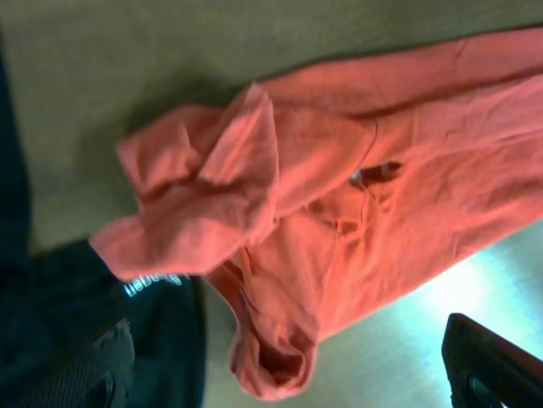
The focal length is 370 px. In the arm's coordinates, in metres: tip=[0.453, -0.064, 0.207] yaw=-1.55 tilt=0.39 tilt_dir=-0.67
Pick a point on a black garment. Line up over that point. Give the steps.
Black garment: at (19, 307)
Where the gripper would land: (231, 222)
Error right in the picture ≈ -0.148 m
Error up in the picture ≈ -0.069 m
Picture right, in the arm's axes = (cos(yaw), sin(yaw)) = (cos(-1.55), sin(-1.55)) = (0.021, -1.000)
Picture up, in the arm's axes = (-sin(yaw), cos(yaw)) = (1.000, 0.021)
Move = error right × picture right + error up × picture up = -0.148 × (0.021, -1.000) + (-0.069) × (1.000, 0.021) = (-0.072, 0.147) m
Target = tip + move = (0.453, -0.064) + (-0.072, 0.147) = (0.381, 0.083) m
Distance to move = √((-0.072)² + 0.147²) = 0.164 m
Lined up before the move (within 0.02 m)? 0.164 ≥ 0.02, so no
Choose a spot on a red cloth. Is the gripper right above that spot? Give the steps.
Red cloth: at (501, 117)
Where the gripper would land: (231, 222)
Error right in the picture ≈ 0.242 m
Error up in the picture ≈ 0.076 m
Picture right, in the arm's axes = (cos(yaw), sin(yaw)) = (cos(-1.55), sin(-1.55)) = (0.021, -1.000)
Picture up, in the arm's axes = (-sin(yaw), cos(yaw)) = (1.000, 0.021)
Move = error right × picture right + error up × picture up = 0.242 × (0.021, -1.000) + 0.076 × (1.000, 0.021) = (0.081, -0.240) m
Target = tip + move = (0.453, -0.064) + (0.081, -0.240) = (0.534, -0.304) m
Distance to move = √(0.081² + (-0.240)²) = 0.253 m
Lined up (within 0.02 m)? 0.253 ≥ 0.02, so no
